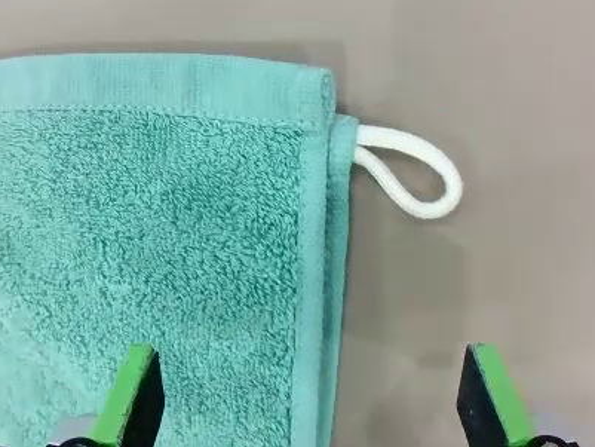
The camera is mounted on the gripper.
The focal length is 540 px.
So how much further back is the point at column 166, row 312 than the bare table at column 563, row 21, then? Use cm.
3.1cm

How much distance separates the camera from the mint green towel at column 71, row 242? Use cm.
15.8cm

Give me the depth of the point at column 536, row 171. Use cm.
13.7cm

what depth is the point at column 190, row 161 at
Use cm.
14.7cm

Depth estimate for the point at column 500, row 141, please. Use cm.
13.7cm

